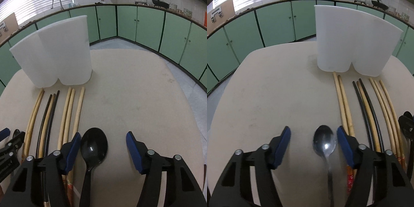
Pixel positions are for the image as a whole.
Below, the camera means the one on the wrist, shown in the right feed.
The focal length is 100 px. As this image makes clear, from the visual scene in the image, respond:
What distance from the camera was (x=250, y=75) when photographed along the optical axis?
0.650ft

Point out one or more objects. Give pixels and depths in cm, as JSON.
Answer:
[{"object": "white two-lobed holder", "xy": [353, 42], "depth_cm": 12.1}, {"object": "metal spoon", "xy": [324, 142], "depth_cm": 10.7}, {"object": "beige counter", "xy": [269, 99], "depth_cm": 15.6}]

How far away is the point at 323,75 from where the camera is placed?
0.179 metres

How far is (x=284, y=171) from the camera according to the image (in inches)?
3.81

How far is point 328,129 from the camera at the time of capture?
116 millimetres

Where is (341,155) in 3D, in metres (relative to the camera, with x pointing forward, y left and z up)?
(0.105, -0.038, -0.065)

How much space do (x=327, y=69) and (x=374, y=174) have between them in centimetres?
18.7

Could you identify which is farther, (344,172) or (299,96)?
(299,96)

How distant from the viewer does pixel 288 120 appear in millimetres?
134

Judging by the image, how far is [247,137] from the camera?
12.1cm

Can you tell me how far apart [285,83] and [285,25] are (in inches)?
55.59

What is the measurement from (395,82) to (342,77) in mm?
144

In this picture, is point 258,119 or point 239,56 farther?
point 239,56

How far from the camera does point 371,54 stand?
0.427 feet

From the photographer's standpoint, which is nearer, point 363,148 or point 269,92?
point 363,148

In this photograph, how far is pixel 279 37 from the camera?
3.755 ft

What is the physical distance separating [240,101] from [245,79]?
0.213 feet

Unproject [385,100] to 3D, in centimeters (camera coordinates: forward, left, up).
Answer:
(14.0, -13.4, 0.6)
